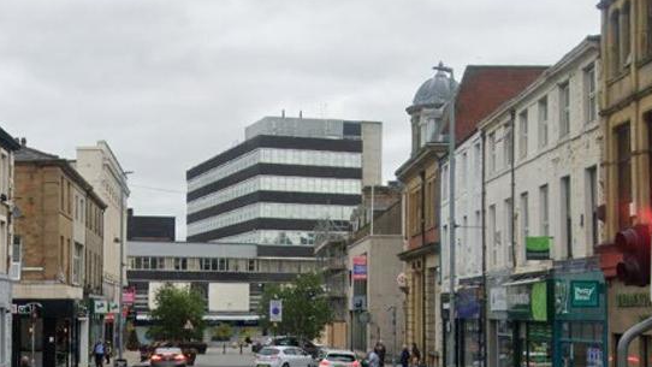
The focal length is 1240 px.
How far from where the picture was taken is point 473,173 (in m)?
43.0

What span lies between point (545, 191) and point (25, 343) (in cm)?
2873

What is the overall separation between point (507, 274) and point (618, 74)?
1137 cm

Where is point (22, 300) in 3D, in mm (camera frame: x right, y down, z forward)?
(-13186, 5066, 53685)

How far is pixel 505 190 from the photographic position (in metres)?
37.8

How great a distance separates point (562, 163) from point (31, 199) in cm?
2895

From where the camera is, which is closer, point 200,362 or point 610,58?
point 610,58

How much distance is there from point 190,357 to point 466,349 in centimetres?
3061

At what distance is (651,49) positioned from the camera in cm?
2537

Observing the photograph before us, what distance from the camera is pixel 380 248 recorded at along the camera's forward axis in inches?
2999

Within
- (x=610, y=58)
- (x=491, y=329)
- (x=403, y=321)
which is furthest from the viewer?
(x=403, y=321)

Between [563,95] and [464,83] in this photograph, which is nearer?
[563,95]

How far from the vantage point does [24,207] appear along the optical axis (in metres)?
53.6

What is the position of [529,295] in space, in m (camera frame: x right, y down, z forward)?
(5.46, 3.00, 33.32)

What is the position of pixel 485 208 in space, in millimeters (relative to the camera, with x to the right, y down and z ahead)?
(5213, 828, 40704)

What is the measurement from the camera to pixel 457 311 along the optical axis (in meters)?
44.9

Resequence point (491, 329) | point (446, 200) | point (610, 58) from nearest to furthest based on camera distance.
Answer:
point (610, 58)
point (491, 329)
point (446, 200)

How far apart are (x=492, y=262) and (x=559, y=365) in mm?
8368

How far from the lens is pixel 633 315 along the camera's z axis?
25.8 meters

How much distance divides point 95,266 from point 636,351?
156ft

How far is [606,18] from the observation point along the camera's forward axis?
27775 mm

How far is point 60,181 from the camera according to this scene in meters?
54.2
